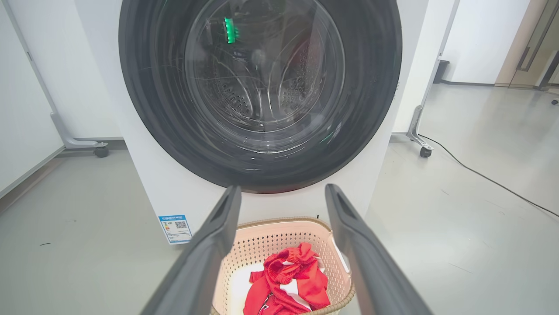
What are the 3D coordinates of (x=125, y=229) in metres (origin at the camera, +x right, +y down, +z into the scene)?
(-0.462, 0.217, 0.627)

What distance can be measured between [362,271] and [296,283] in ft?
1.268

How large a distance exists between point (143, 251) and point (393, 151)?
1133 mm

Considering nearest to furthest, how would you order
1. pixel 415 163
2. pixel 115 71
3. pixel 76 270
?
pixel 115 71 < pixel 76 270 < pixel 415 163

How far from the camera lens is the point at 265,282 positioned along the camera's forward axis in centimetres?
44.5

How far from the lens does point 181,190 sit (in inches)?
18.82

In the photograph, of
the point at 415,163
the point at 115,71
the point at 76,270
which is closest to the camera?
the point at 115,71

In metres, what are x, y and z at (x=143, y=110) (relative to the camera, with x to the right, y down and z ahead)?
(-0.233, -0.078, 0.359)

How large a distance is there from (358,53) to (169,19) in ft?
1.012

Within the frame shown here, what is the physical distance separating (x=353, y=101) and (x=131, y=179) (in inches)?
33.69

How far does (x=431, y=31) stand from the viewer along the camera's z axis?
89.5cm

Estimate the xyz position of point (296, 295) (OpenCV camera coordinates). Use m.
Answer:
(0.029, 0.254, 0.389)

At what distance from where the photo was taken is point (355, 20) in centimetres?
33.8

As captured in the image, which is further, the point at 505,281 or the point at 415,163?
the point at 415,163

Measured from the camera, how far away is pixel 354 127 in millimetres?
414

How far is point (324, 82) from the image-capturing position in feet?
1.383

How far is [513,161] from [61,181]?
207.2 cm

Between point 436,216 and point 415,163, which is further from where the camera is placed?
point 415,163

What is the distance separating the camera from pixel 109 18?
0.311 metres

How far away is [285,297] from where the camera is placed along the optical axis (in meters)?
0.387

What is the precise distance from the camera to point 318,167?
0.445 metres

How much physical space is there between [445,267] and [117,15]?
34.58 inches

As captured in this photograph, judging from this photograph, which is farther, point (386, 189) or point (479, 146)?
point (479, 146)
